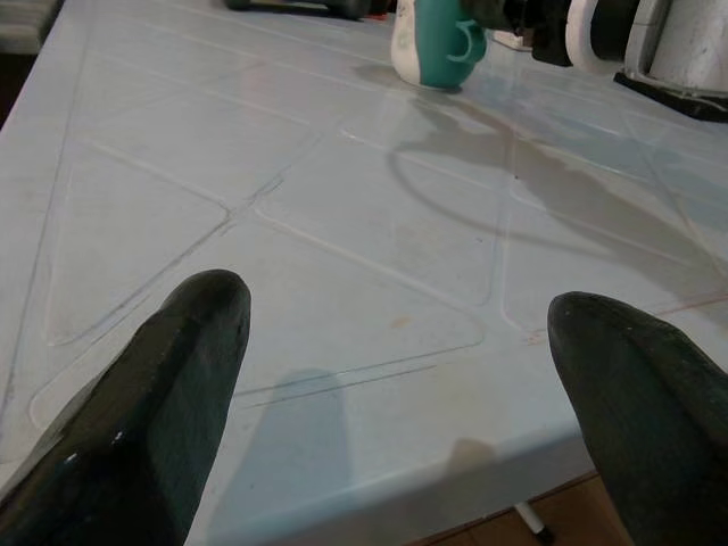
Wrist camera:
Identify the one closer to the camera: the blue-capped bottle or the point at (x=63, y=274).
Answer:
The camera can't see the blue-capped bottle from here.
Compute the depth of the point at (x=476, y=247) in camera coordinates. Answer in cm.
Answer:
21.1 cm
Locate the mug with one point.
Answer:
(x=439, y=47)
How far off is the point at (x=653, y=440) from whoever took this picture? Answer in cm.
Answer:
6.8 cm
